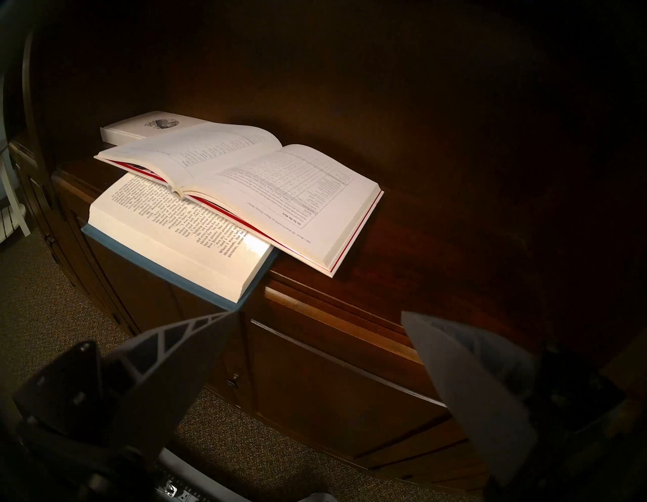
range to the large book at pixel 244,182 (m)	0.286
point-to-point distance the large book at pixel 244,182–point 201,48 (m)	0.373
estimated depth of point 382,373 (m)	0.257
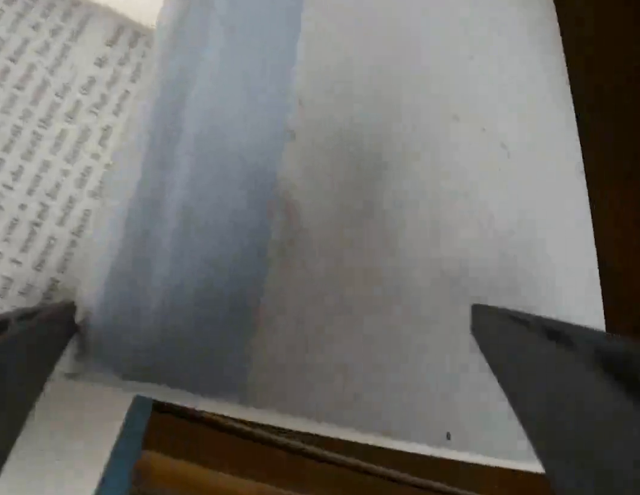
range to the closed white book at pixel 417,147 (m)	0.171
point-to-point distance point 401,38–the closed white book at pixel 417,147 (m)	0.039
estimated depth of point 133,245 (m)	0.126
